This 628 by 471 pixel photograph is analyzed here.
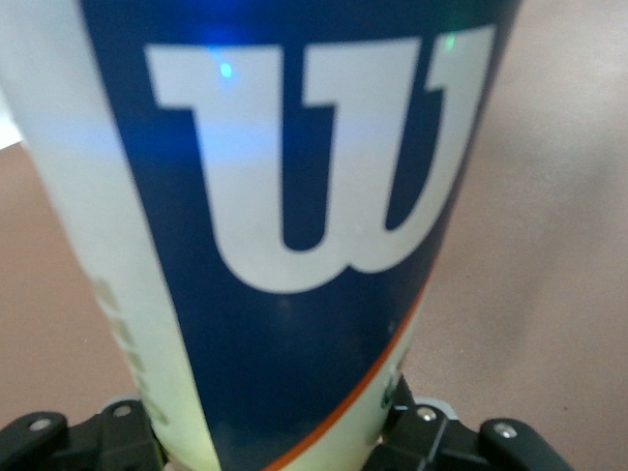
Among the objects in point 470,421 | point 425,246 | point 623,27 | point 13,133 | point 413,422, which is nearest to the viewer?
point 425,246

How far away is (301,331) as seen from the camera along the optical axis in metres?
0.065

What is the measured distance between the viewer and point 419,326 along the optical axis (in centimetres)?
24.0

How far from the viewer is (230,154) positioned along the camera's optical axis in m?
0.049

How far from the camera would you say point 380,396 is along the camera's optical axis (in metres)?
0.091

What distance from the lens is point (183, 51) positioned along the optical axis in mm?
44

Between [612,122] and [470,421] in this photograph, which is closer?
[470,421]

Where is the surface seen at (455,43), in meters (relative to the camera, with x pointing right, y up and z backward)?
(0.018, 0.024, -0.050)

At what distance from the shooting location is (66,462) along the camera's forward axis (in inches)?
3.96

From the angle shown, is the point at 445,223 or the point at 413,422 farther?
the point at 413,422

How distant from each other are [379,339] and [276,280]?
0.088 feet

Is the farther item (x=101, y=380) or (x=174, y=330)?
(x=101, y=380)

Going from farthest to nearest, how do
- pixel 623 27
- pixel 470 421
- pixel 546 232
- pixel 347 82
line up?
1. pixel 623 27
2. pixel 546 232
3. pixel 470 421
4. pixel 347 82

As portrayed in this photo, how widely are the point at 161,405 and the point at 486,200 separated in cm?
30.5

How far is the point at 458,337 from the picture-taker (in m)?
0.232

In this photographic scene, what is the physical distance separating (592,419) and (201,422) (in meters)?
0.207

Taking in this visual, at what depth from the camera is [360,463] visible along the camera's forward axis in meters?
0.106

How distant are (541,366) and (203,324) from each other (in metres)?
0.219

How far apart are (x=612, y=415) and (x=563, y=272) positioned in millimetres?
96

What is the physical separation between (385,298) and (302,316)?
1.5 centimetres

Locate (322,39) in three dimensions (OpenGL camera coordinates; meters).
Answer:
(0.001, 0.022, -0.045)

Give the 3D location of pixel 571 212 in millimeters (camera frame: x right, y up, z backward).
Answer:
(202, 18, -313)

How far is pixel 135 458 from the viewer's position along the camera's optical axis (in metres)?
0.086
